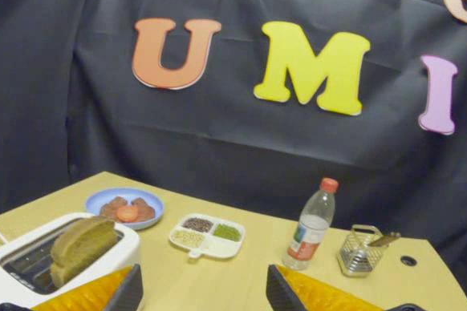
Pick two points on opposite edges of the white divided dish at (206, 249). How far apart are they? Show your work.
Real size: about 16.6 cm
Edges: (170, 230), (242, 245)
Apparent size = sqrt((242 - 170)^2 + (245 - 230)^2) = 74 px
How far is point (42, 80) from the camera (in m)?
0.755
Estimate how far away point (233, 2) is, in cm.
76.2
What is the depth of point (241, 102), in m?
0.818
